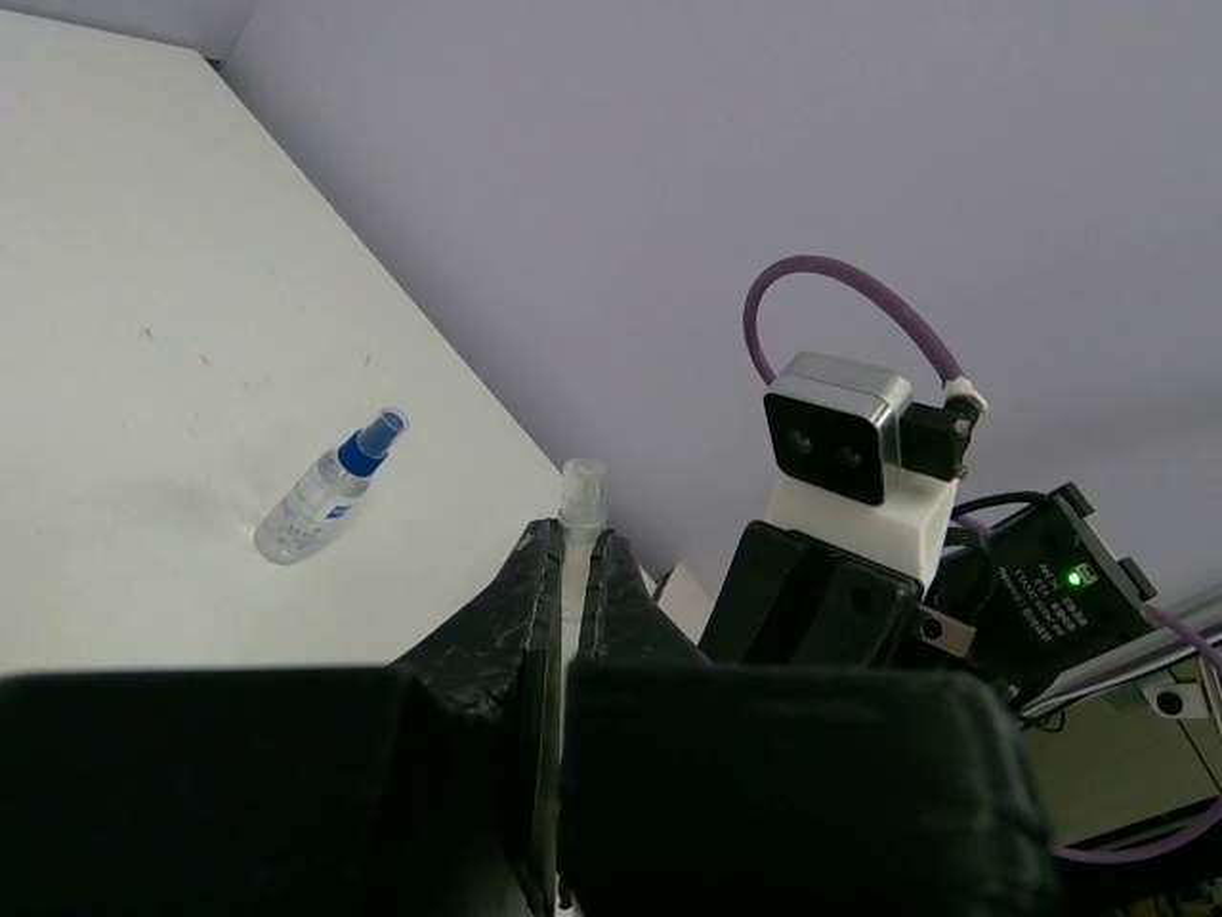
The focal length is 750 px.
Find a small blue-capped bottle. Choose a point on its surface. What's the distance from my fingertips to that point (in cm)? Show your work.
Where the fingertips would meet: at (580, 549), depth ≈ 14.9 cm
Small blue-capped bottle: at (329, 503), depth ≈ 42.2 cm
Forward = object depth - fingertip depth = 42.2 - 14.9 = 27.3 cm
Right of the fingertips ≈ -15.3 cm
Down from the fingertips ≈ 0.5 cm
Distance = √(forward² + right² + down²) = √(27.3² + (-15.3)² + 0.5²) = 31.3 cm
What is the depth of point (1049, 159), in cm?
57.6
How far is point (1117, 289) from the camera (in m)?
0.591
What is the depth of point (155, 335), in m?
0.485
